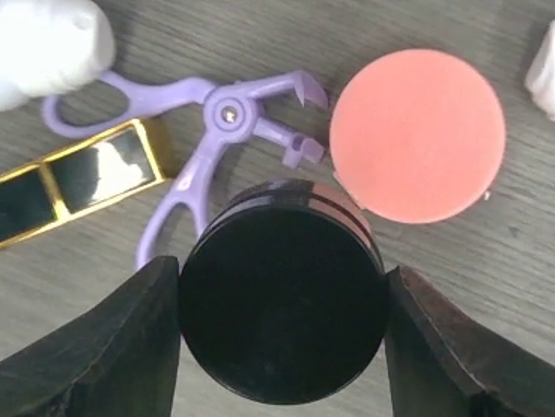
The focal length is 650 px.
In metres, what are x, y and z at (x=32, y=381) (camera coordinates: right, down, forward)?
(-0.030, 0.021, 0.081)

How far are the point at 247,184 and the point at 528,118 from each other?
98 mm

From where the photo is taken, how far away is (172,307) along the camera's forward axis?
0.126 meters

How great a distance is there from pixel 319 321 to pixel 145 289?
0.121ft

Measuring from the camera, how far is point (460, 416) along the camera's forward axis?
76 mm

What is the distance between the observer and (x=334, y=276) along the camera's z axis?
133 millimetres

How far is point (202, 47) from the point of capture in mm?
226

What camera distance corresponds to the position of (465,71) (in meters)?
0.199

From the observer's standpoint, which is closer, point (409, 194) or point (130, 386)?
point (130, 386)

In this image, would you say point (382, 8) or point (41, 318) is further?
point (41, 318)

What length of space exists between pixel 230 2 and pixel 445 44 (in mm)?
74

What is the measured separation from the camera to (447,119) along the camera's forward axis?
201mm

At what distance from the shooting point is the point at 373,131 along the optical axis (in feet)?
0.673

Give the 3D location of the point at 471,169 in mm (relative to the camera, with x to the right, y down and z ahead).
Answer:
(61, -12, 202)

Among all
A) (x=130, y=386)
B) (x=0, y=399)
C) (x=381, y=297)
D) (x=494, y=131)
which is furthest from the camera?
(x=494, y=131)

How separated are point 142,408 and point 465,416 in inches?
2.01

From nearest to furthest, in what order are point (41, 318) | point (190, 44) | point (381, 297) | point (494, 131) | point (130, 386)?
point (130, 386) < point (381, 297) < point (494, 131) < point (190, 44) < point (41, 318)

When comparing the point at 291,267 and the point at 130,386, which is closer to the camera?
the point at 130,386

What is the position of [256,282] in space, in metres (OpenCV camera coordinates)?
(-0.004, 0.015, 0.135)

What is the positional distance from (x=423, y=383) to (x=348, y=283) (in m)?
0.037

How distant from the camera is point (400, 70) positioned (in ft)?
0.662

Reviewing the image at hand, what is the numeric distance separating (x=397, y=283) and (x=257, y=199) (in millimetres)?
36

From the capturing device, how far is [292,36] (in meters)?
0.221
